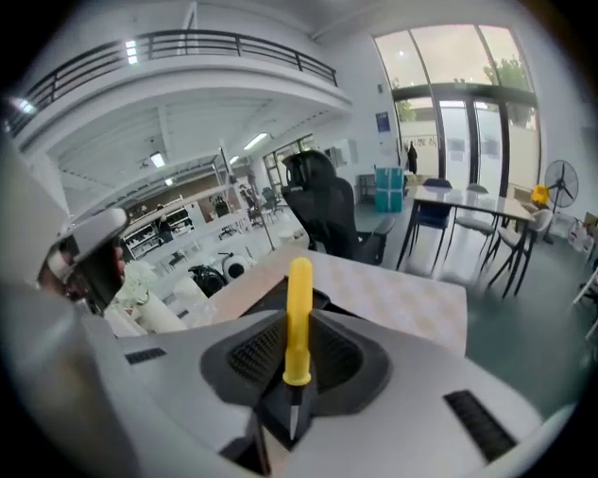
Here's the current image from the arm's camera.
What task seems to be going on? The gripper seems to be picking up or holding a hand tool over a table.
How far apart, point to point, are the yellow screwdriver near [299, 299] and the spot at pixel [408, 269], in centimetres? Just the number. 179.2
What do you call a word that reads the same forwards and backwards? A palindrome
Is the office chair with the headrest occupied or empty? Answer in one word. Empty
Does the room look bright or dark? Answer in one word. Bright
